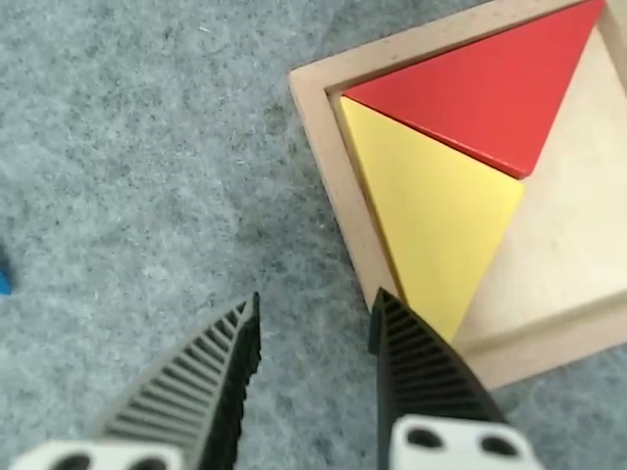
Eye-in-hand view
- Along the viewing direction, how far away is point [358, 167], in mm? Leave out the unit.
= 145
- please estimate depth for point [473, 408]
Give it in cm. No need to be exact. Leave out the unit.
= 8
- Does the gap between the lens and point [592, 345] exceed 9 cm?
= yep
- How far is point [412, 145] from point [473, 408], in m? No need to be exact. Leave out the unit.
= 0.09
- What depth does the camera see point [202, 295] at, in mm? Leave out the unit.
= 144
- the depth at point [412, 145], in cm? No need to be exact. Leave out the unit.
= 14
